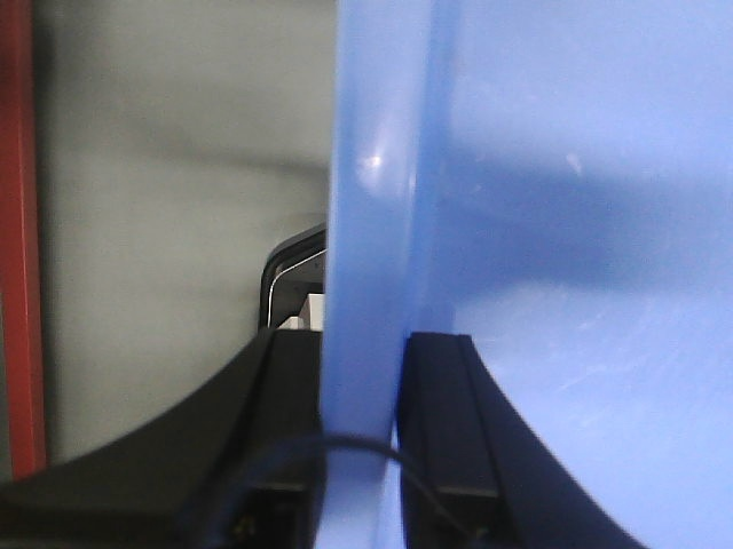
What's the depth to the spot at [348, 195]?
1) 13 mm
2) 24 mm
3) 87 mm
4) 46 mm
3)
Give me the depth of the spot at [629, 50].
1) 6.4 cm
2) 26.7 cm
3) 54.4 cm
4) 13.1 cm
4)
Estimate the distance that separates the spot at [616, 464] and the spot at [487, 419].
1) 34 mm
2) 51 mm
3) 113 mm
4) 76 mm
3)
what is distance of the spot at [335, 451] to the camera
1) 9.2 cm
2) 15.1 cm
1)
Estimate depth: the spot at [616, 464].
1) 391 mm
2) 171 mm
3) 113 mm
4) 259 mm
2)
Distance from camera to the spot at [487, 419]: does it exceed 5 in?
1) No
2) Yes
1)
